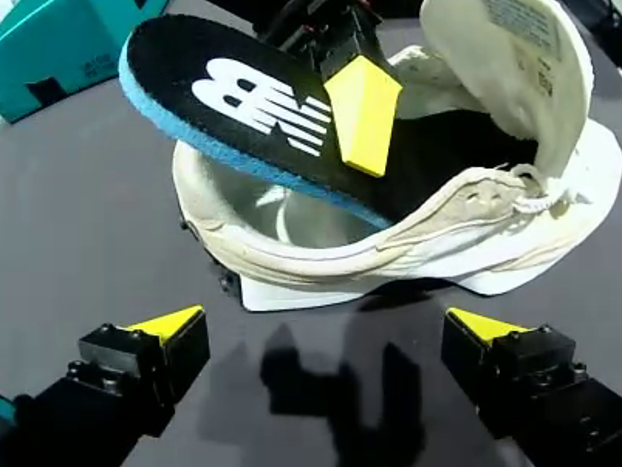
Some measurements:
Can you tell if point (87, 85) is closer to the camera than point (531, 238)? Reply YES or NO.
=> NO
Camera distance of point (463, 419), in mm?
=> 165
Is point (75, 177) farther from the camera than point (201, 161)? Reply YES or NO.
=> YES
